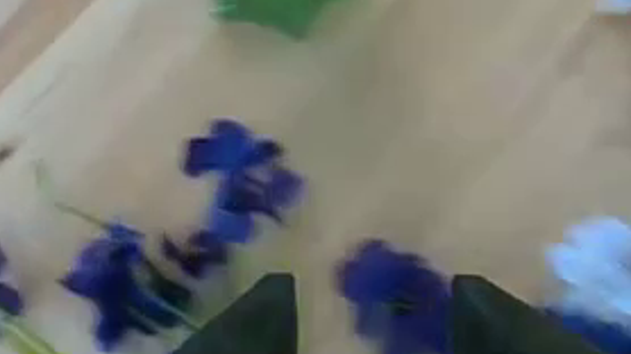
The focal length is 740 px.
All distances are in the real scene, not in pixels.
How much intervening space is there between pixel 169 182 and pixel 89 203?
0.101 feet

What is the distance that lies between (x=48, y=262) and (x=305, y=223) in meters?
0.10

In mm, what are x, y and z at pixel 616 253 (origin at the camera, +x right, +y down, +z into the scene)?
(111, 28, 270)

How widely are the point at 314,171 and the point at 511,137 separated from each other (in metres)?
0.08

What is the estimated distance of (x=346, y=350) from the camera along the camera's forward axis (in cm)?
27.2

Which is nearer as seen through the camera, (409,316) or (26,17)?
(409,316)

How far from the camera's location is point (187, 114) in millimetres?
281

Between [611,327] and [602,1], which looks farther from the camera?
[602,1]

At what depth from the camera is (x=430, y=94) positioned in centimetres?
28.3

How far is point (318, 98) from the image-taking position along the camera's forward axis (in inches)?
11.12

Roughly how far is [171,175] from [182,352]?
20.5cm

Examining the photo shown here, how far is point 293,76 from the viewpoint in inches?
11.16

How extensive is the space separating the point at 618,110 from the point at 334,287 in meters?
0.13

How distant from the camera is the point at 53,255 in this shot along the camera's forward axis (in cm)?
27.6

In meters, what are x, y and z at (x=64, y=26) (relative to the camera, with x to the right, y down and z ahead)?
(-0.097, -0.058, 0.285)

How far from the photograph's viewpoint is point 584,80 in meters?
0.28

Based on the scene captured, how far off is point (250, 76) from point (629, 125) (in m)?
0.15

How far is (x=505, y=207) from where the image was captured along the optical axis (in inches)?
10.94

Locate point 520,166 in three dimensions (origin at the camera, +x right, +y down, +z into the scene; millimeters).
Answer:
(78, -4, 280)

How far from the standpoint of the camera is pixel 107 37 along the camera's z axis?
285mm
